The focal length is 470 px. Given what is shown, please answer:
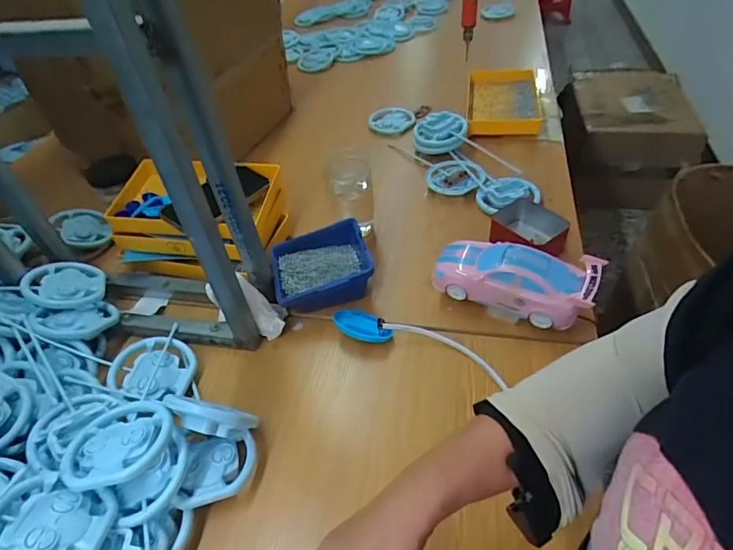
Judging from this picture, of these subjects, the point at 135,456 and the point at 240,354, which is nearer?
the point at 135,456

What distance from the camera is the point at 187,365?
0.608 m

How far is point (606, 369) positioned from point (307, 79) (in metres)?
0.890

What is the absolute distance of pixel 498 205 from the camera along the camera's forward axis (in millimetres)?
744

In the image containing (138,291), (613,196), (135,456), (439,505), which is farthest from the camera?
(613,196)

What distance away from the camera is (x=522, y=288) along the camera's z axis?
570 millimetres

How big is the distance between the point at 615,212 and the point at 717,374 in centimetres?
151.4

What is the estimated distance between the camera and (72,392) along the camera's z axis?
549mm

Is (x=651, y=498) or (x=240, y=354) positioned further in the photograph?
(x=240, y=354)

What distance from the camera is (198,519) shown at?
496 mm

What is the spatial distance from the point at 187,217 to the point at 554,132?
0.695 meters

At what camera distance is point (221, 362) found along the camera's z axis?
24.85 inches

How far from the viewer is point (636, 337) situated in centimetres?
35.1

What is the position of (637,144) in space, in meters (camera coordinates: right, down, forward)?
(0.810, -0.390, 1.402)

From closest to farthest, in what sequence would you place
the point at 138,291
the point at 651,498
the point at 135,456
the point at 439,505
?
the point at 651,498 < the point at 439,505 < the point at 135,456 < the point at 138,291

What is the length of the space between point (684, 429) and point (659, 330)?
7.6 centimetres

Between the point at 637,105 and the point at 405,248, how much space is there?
1.247 meters

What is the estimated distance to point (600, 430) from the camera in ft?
1.078

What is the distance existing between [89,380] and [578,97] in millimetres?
1498

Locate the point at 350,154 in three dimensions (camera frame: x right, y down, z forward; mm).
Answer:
(-24, -180, 697)

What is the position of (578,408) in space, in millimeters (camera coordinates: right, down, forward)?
(151, 96, 335)

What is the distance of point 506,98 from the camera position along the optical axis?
0.934m

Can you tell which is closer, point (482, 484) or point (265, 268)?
point (482, 484)
